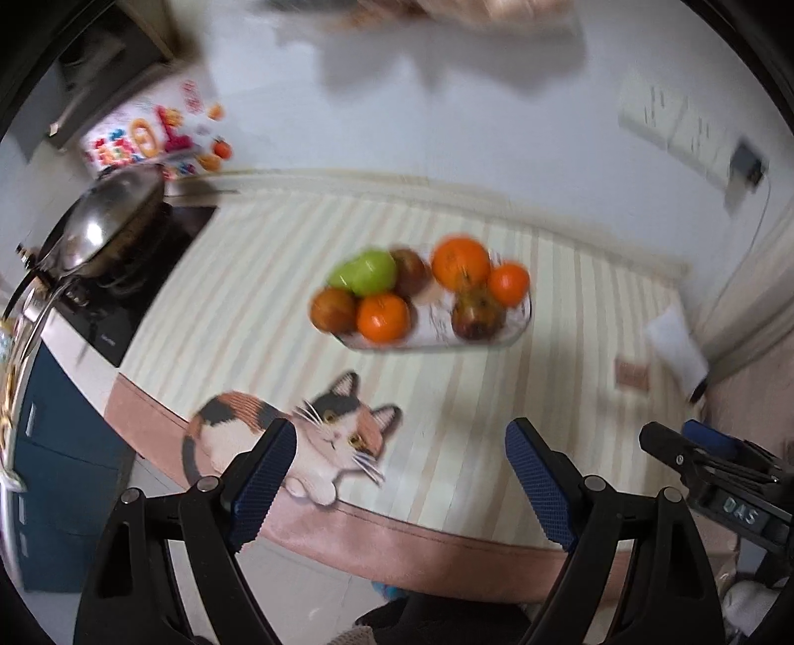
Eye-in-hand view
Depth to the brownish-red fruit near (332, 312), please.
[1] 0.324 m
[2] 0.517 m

[1] 0.324 m

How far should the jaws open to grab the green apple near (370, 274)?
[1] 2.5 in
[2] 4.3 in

[1] 2.5 in

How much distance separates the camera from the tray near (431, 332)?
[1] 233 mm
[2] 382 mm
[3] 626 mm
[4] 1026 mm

[2] 382 mm

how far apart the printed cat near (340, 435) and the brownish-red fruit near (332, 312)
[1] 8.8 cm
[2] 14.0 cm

[2] 14.0 cm

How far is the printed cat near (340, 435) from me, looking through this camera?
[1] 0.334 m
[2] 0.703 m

[1] 0.334 m

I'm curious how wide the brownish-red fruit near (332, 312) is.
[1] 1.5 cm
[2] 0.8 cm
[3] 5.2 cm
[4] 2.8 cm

[3] 5.2 cm

